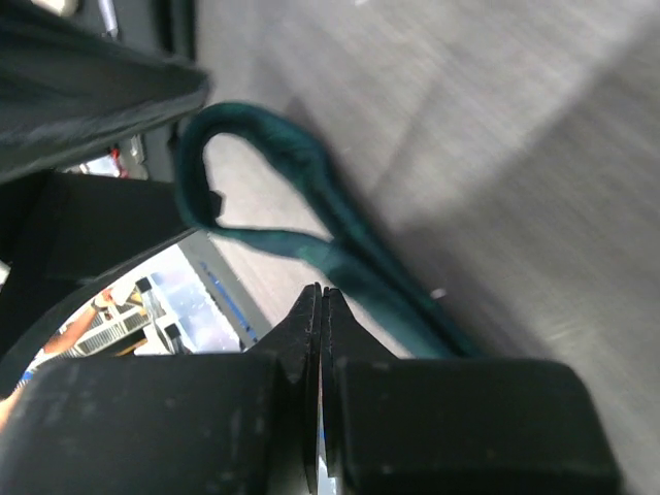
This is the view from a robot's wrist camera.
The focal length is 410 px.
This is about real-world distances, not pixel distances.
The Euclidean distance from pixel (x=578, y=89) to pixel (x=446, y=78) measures 3.2 centimeters.
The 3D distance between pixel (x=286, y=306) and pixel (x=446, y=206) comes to 16.7 centimeters.
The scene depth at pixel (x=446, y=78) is 10.2 centimeters.
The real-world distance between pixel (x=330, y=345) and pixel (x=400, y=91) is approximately 7.5 centimeters.
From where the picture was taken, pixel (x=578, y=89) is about 8.1 centimeters away.
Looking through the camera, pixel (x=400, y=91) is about 11.6 centimeters away.
